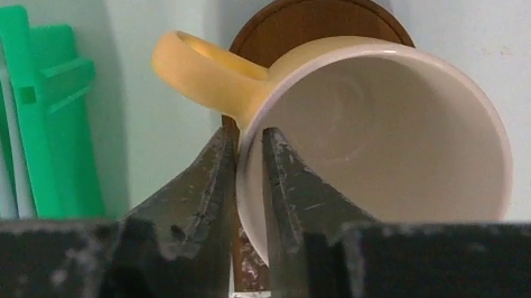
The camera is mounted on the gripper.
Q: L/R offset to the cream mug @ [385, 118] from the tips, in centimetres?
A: right 5.5
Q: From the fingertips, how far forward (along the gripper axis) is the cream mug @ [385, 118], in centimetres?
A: 2.8
